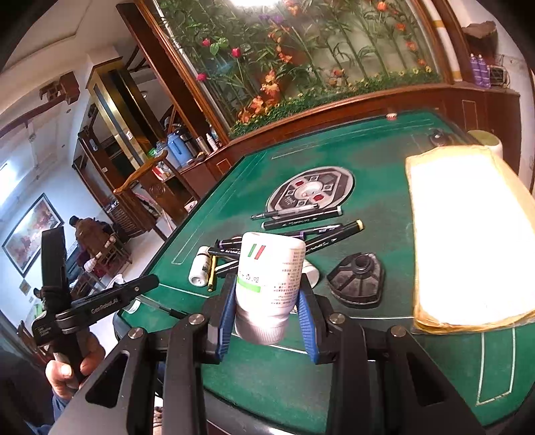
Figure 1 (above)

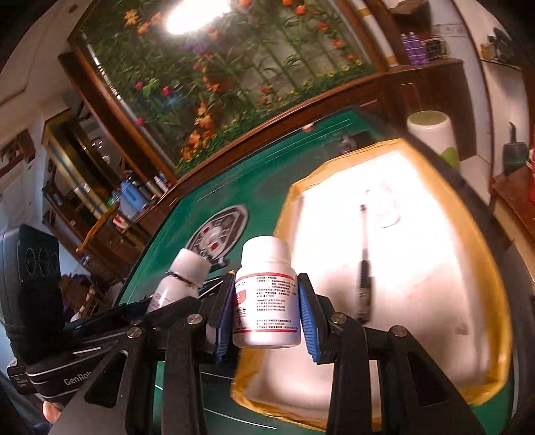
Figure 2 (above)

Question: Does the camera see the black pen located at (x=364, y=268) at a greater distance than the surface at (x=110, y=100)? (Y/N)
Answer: N

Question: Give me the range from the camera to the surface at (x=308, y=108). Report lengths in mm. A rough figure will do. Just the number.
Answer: 1110

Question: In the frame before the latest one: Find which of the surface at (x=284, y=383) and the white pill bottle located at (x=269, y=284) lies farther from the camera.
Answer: surface at (x=284, y=383)

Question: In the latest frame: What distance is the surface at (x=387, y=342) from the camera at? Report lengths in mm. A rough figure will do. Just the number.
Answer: 61

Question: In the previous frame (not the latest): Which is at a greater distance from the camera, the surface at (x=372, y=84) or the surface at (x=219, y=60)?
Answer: surface at (x=219, y=60)

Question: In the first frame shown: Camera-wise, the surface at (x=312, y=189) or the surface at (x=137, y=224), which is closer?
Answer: surface at (x=312, y=189)

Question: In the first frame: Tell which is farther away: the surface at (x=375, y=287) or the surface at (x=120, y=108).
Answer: surface at (x=120, y=108)

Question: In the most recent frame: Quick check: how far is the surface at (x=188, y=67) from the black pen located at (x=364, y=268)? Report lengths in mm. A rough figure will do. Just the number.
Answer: 1535

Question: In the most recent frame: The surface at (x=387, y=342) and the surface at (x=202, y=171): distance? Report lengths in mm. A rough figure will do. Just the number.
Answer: 1589

